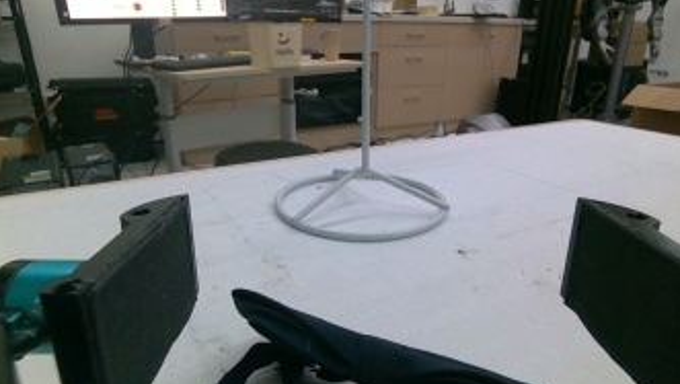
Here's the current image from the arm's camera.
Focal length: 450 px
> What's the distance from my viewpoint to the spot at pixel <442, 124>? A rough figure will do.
2.9 m
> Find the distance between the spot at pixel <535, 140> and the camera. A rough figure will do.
0.6 m
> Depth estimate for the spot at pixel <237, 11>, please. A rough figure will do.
1.8 m
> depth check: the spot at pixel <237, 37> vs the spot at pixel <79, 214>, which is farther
the spot at pixel <237, 37>
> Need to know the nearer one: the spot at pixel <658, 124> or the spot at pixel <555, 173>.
the spot at pixel <555, 173>
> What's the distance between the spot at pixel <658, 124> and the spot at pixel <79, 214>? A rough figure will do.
2.3 m
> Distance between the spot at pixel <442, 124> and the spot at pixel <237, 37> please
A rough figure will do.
1.4 m
